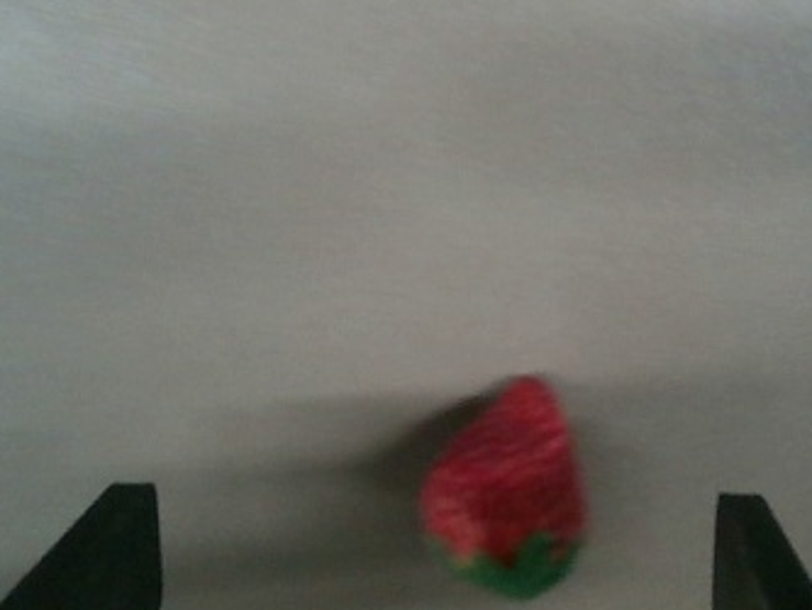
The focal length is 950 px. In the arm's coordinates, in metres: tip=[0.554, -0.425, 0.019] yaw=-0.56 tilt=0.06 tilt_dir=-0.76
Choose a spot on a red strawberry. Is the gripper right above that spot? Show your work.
Red strawberry: at (503, 508)
Where the gripper would land: (438, 535)
Gap right in the picture ≈ 0.012 m
Gap up in the picture ≈ 0.005 m
Picture right, in the arm's axes = (cos(yaw), sin(yaw)) = (cos(-0.56), sin(-0.56)) = (0.847, -0.531)
Picture up, in the arm's axes = (-sin(yaw), cos(yaw)) = (0.531, 0.847)
Move = gap right * picture right + gap up * picture up = 0.012 * (0.847, -0.531) + 0.005 * (0.531, 0.847) = (0.013, -0.002) m
New position = tip + move = (0.554, -0.425) + (0.013, -0.002) = (0.567, -0.427) m
Length of the move = sqrt(0.013^2 + (-0.002)^2) = 0.013 m
Lined up (within 0.02 m)? 0.013 < 0.02, so yes
